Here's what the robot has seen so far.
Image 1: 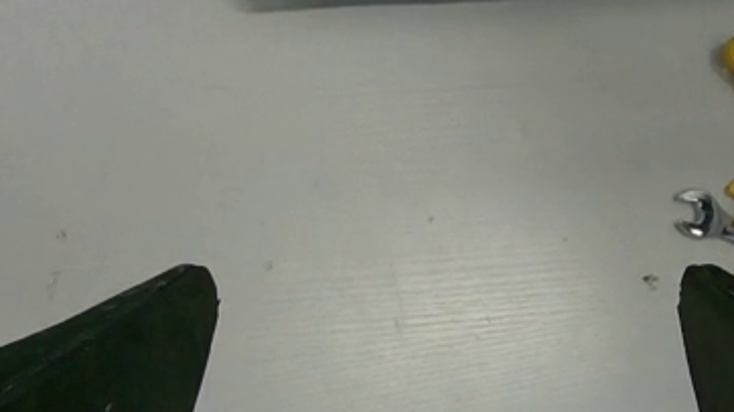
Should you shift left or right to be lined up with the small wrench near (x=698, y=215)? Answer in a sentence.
To line up with the small wrench near (x=698, y=215), the gripper must shift right.

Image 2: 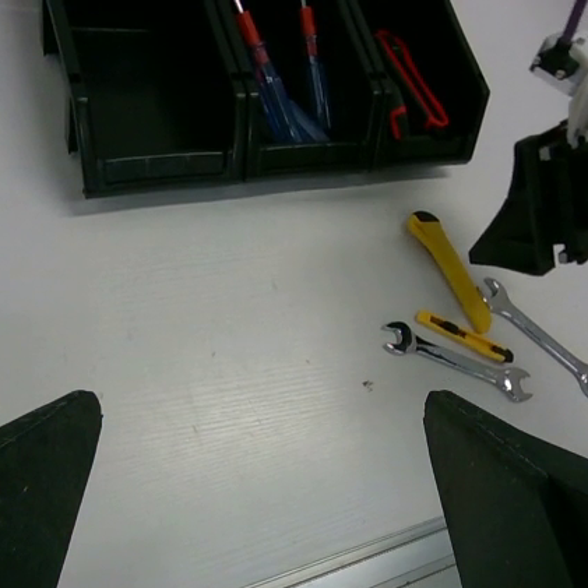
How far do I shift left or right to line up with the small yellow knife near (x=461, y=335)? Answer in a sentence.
The off-center distance of the small yellow knife near (x=461, y=335) from the gripper centerline is 167 millimetres to the right.

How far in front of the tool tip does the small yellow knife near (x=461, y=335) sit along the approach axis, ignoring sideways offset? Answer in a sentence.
To be level with the small yellow knife near (x=461, y=335), the gripper must still advance 231 millimetres.

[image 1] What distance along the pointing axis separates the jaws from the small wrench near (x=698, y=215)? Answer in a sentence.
Looking down the gripper's axis, the fingertips are behind the small wrench near (x=698, y=215) by 199 millimetres.

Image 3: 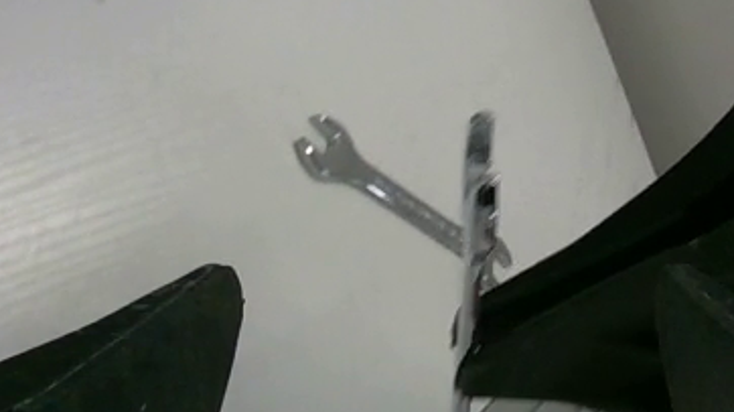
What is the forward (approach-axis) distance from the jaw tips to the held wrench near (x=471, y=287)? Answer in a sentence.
For the fingertips to be even with the held wrench near (x=471, y=287), the arm must advance 23 millimetres.

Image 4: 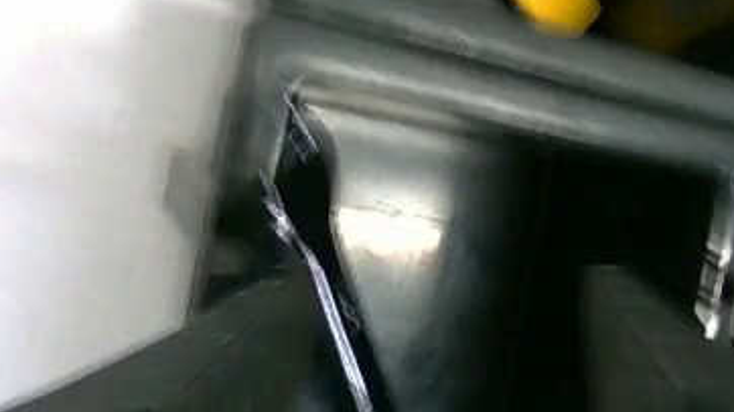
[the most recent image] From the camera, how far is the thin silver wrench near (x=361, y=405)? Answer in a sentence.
The thin silver wrench near (x=361, y=405) has a depth from the camera of 223 millimetres.

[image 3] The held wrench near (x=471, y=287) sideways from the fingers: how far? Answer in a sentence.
The sideways correction needed to align the end effector with the held wrench near (x=471, y=287) is 5 millimetres to the right.

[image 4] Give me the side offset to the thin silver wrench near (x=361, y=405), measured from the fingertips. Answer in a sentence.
To line the gripper up with the thin silver wrench near (x=361, y=405), it needs to move 26 millimetres to the left.

